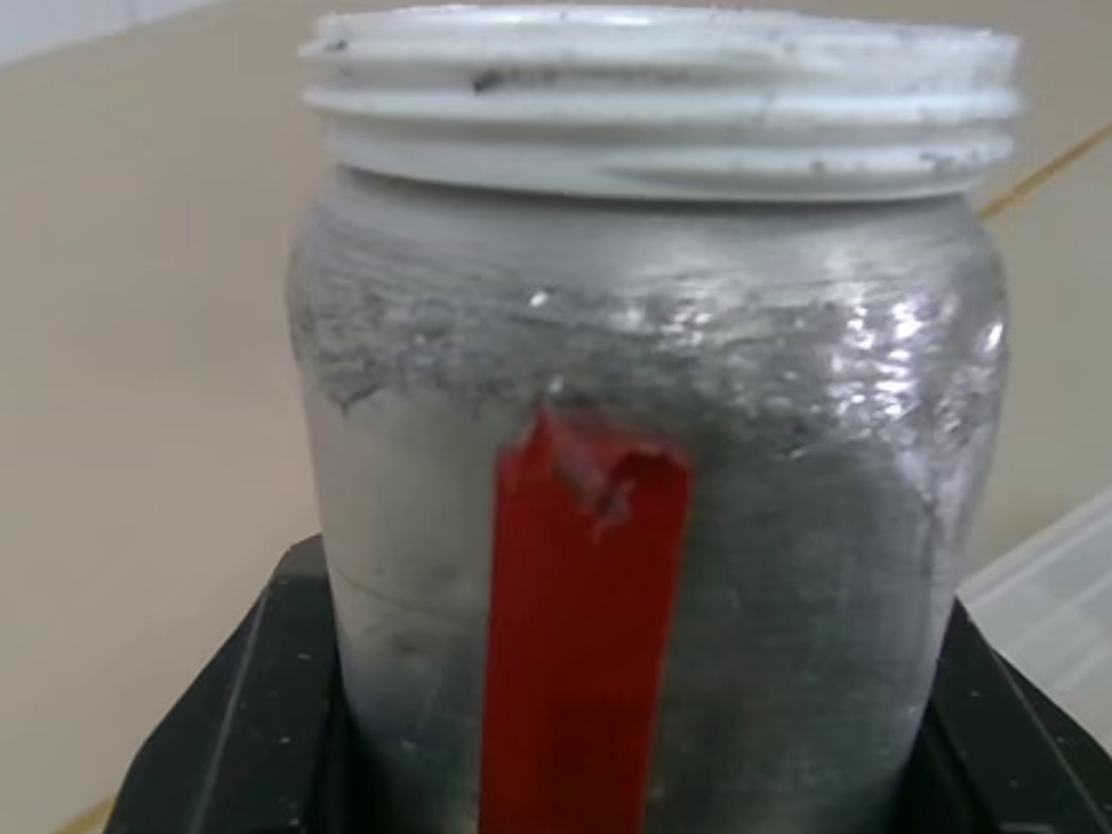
**Question:** Sanity check: how long is the lid @ column 575, row 100 really?
**Answer:** 4.2cm

**Question:** What is the distance between the lid @ column 575, row 100 and the red strip @ column 547, row 817, measured point to point?
**Answer:** 4.1cm

